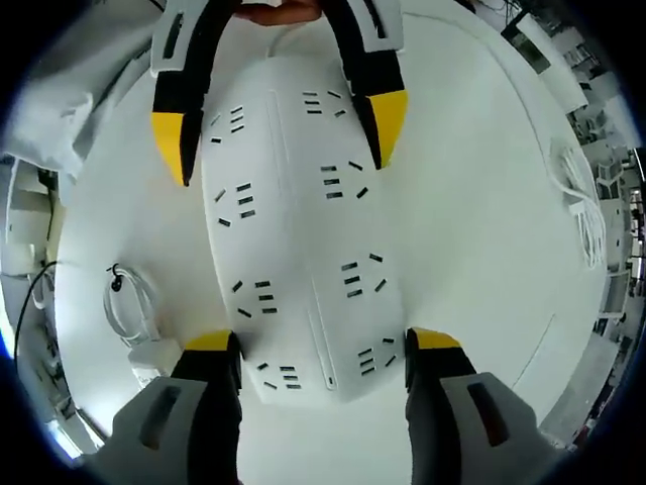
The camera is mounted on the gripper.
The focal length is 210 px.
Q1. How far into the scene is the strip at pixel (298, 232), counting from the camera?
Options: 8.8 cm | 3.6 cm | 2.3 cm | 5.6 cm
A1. 8.8 cm

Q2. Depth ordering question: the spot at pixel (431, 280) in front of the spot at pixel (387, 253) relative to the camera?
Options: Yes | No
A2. No

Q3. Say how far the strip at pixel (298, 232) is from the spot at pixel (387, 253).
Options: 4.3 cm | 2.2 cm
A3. 4.3 cm

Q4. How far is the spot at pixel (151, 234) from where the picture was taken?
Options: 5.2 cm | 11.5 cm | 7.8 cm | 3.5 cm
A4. 11.5 cm

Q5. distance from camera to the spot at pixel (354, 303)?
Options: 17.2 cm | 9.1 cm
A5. 9.1 cm

